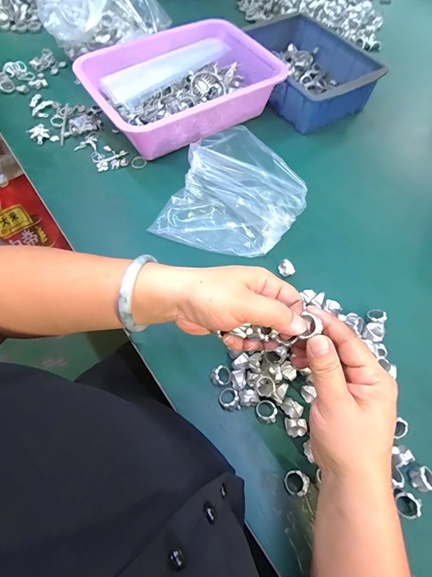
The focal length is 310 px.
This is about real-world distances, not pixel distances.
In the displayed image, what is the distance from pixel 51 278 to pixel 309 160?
450 mm

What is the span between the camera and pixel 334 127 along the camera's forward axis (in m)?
0.560

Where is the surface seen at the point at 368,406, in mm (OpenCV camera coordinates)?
(104, 80, 211)

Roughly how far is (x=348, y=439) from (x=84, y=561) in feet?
0.541

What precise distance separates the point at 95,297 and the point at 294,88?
0.489 m

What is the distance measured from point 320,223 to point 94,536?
1.438ft

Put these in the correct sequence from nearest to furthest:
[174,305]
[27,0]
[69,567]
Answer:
1. [69,567]
2. [174,305]
3. [27,0]

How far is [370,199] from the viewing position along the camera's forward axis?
48.4cm

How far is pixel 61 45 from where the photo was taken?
1.906 ft

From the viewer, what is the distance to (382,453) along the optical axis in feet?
0.663

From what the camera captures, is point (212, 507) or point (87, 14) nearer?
point (212, 507)

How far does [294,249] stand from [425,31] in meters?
0.712

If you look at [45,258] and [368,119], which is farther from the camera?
[368,119]

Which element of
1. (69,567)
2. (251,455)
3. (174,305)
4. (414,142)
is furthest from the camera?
(414,142)

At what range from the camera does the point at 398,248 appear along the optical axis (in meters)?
0.448

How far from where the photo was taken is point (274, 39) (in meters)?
0.629

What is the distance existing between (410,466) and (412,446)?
1.9 centimetres

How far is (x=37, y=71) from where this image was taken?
0.606m

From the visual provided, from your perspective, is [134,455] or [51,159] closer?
[134,455]

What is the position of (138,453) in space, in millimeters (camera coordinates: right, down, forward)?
(-53, 113, 209)

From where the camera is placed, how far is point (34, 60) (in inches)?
24.20

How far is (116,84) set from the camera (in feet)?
1.706

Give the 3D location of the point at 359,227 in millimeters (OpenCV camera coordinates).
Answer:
(217, -92, 463)
